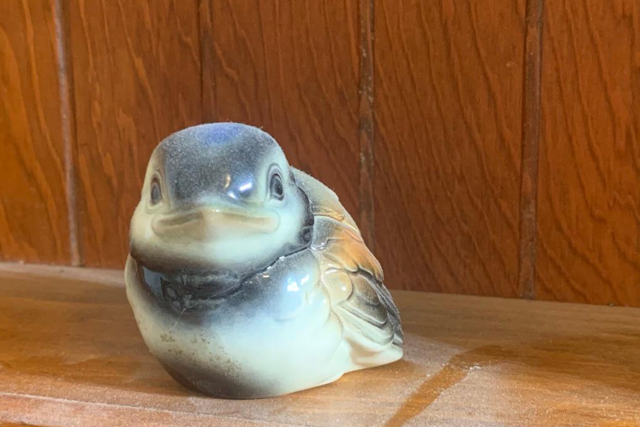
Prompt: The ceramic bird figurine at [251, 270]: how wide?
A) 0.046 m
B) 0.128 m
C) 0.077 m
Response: C

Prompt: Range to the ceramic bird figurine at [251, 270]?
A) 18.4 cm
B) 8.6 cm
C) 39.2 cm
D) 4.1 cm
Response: C

